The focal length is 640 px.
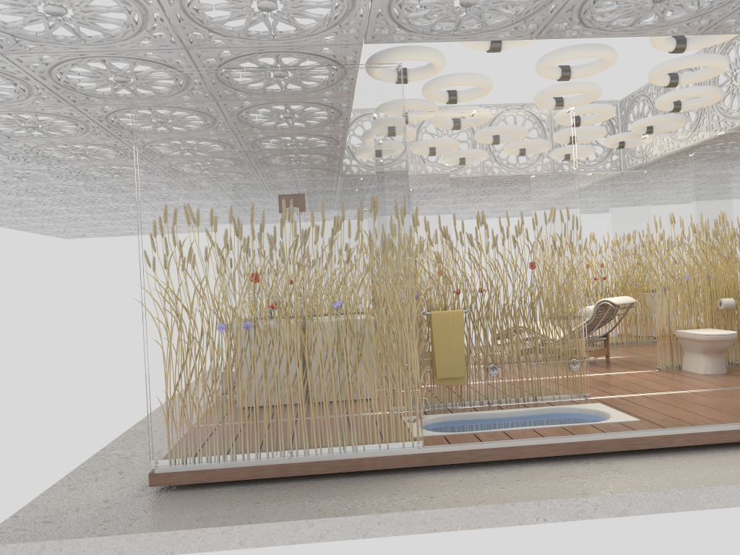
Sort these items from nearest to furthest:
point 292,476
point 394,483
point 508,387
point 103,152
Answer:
point 394,483, point 292,476, point 508,387, point 103,152

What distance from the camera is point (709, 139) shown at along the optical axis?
7.10 metres

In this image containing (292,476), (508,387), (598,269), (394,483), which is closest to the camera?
(394,483)

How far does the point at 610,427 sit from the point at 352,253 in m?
2.26

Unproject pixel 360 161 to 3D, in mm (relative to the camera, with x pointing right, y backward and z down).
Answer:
(-65, -4301, -778)

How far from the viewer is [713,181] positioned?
7098 millimetres

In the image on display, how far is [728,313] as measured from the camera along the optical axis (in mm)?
7095

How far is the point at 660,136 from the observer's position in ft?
23.2

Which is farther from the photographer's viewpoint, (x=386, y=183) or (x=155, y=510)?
(x=386, y=183)

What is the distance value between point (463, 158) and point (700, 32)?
1.99 metres

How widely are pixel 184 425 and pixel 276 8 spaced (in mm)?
2675

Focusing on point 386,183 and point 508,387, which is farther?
point 508,387

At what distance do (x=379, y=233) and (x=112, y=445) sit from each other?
321cm

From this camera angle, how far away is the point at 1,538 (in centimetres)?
354

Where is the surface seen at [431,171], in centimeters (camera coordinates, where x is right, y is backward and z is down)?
(53, -560, -93)

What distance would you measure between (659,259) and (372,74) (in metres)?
4.33

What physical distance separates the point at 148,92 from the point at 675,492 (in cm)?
409

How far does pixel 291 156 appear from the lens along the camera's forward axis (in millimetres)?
4268

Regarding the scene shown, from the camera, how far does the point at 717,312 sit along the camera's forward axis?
7084 mm

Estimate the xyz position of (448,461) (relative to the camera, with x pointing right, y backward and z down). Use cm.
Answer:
(53, -434, 124)

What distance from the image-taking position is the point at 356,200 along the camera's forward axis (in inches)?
169

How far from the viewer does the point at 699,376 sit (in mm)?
6516
